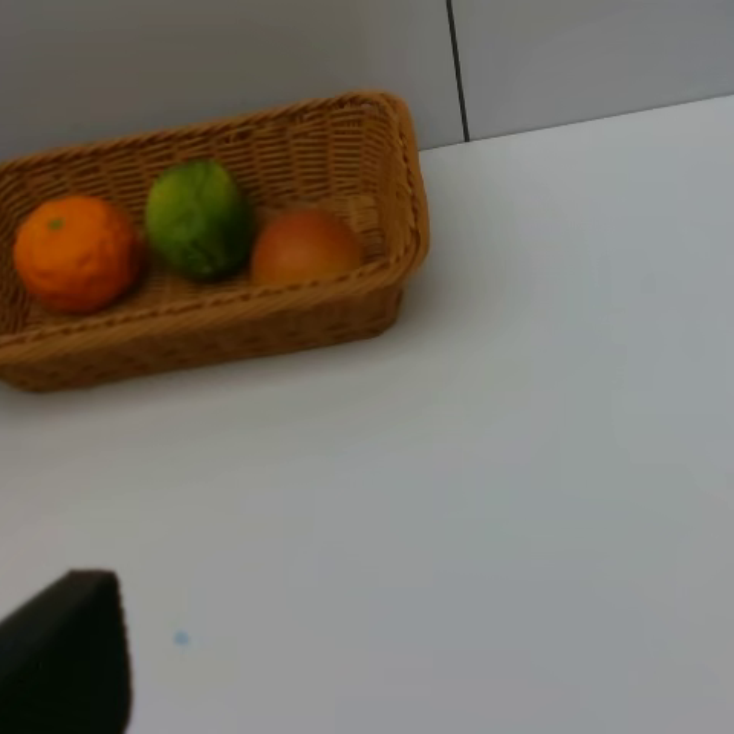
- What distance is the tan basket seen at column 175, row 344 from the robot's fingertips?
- ~0.432m.
